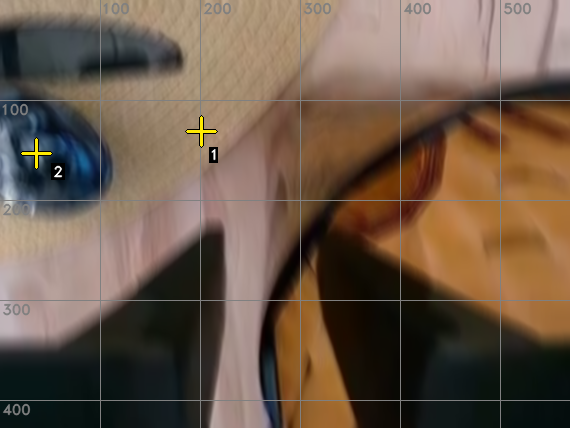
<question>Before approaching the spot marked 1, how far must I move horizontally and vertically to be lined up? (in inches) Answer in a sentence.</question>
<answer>The move is 0.8 inches left and 0.4 inches up.</answer>
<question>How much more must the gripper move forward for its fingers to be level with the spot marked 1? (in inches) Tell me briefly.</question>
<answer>Approx. 2.9 inches.</answer>
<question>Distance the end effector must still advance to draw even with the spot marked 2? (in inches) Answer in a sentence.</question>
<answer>That'd be 2.1 inches.</answer>
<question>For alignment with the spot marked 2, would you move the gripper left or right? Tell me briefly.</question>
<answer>Left, as far as I can tell.</answer>
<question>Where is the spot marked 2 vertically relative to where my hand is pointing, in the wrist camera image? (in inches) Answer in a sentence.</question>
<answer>That's 0.3 inches up, gripper frame.</answer>
